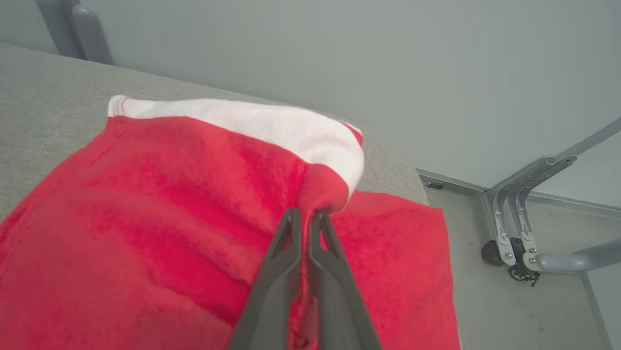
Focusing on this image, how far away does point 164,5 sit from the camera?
1.460 ft

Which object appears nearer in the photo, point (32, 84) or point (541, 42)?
point (32, 84)

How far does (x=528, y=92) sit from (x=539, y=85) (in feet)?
0.067

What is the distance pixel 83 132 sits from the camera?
0.670 ft

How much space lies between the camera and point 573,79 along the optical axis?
0.522 m

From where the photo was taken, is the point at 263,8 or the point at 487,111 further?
the point at 487,111

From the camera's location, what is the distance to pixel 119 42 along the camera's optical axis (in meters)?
0.496

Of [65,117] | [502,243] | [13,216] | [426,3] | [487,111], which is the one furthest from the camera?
[502,243]

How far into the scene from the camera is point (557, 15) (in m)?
0.435

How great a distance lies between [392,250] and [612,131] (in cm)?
71.9

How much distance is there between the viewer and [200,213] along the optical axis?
14.6 cm

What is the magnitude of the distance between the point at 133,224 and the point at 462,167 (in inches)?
30.26

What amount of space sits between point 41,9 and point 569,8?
2.802 feet

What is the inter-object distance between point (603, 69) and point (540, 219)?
17.67 inches

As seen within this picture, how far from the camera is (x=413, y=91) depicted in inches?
22.31

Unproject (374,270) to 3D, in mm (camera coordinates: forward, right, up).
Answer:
(197, 45, -69)

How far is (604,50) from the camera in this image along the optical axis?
47.3 centimetres

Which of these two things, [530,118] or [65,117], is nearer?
[65,117]

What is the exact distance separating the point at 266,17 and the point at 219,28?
84mm

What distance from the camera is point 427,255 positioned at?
0.221 metres

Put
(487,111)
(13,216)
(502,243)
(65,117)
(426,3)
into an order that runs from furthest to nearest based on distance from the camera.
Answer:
(502,243)
(487,111)
(426,3)
(65,117)
(13,216)

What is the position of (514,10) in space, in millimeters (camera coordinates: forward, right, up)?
(435, 311, 251)

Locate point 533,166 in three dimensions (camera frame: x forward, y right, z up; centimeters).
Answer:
(67.2, 53.0, 1.9)
